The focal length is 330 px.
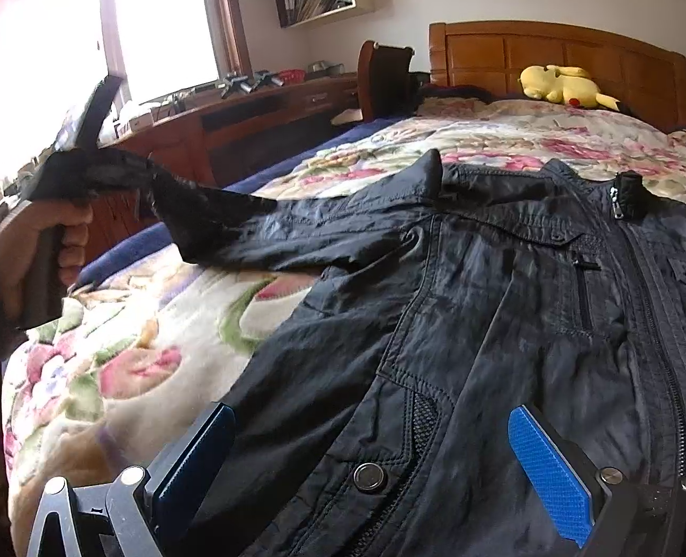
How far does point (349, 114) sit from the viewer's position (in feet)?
4.79

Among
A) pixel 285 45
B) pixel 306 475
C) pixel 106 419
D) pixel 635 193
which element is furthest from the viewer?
pixel 285 45

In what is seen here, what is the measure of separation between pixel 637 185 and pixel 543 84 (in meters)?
1.16

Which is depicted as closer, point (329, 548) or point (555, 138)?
point (329, 548)

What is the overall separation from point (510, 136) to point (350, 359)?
2.825 ft

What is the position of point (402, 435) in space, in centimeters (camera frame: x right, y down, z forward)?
(2.8, 7.6, 14.6)

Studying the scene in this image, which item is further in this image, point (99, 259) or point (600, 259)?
point (99, 259)

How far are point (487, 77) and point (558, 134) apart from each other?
746mm

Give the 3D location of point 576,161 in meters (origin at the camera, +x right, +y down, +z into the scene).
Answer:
(0.499, -0.276, 0.555)

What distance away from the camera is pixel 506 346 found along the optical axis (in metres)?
0.18

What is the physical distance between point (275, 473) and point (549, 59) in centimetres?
183.1

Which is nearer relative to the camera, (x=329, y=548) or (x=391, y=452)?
(x=329, y=548)

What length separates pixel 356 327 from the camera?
22.3 cm

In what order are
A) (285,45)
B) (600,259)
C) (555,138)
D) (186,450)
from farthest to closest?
(285,45) > (555,138) > (600,259) > (186,450)

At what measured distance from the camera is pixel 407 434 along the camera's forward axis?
14.5 cm

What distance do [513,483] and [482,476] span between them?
0.048 feet

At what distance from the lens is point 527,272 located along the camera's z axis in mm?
234

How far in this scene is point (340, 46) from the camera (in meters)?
1.69

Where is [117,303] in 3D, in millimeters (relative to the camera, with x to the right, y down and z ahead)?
(-301, 24, 362)

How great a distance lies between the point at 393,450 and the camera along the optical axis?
5.44 inches

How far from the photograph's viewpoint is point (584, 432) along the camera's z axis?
0.379 feet

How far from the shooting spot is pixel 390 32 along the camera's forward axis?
151.0 cm
